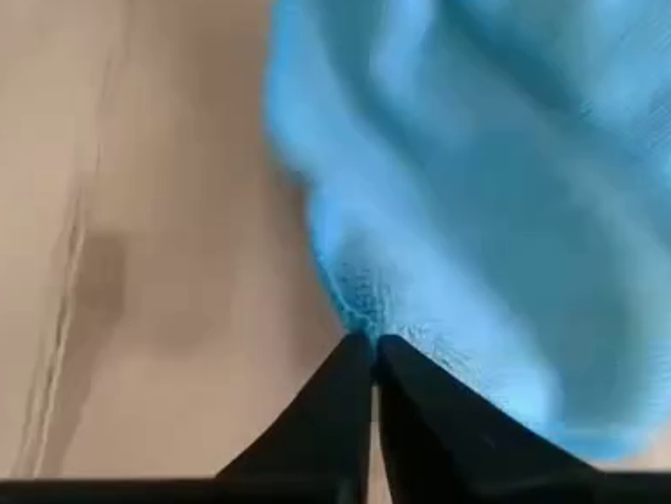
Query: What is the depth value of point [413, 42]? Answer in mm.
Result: ~180 mm
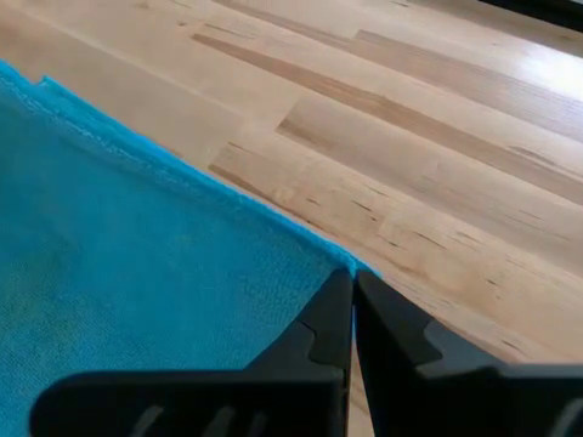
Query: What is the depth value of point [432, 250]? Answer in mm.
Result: ~225 mm
